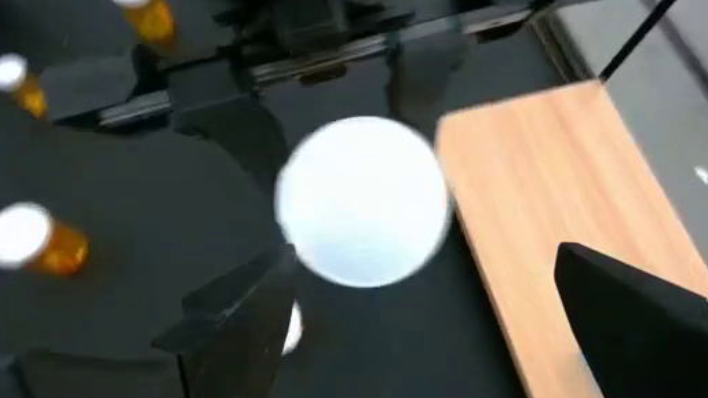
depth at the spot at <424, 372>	0.39 metres
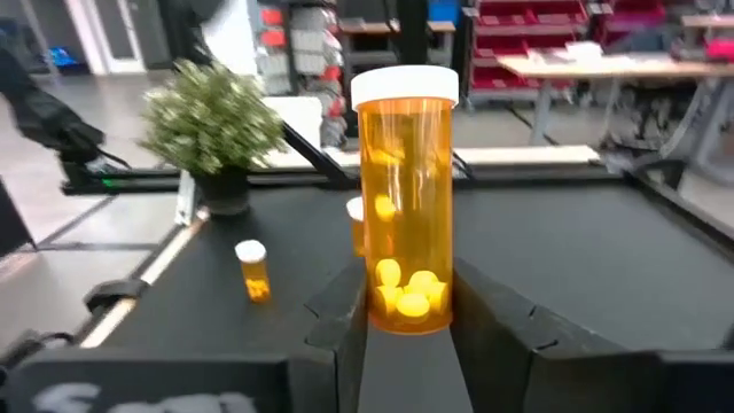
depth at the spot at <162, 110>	0.47 metres
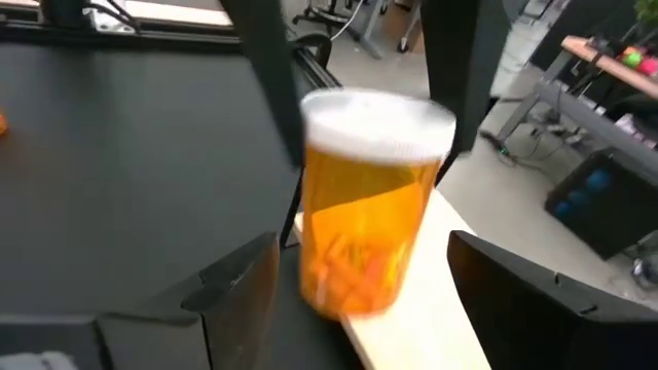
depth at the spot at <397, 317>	0.27 metres
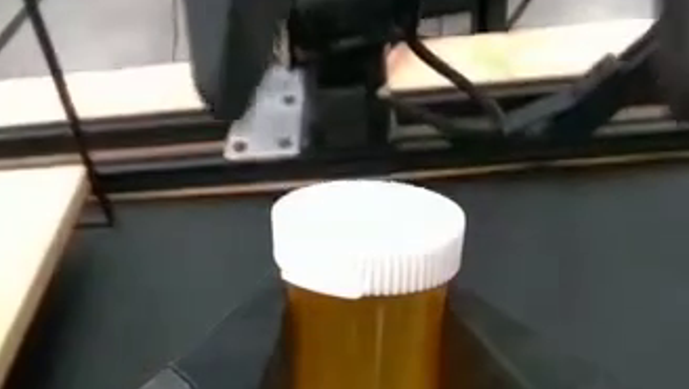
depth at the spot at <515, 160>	0.44 metres
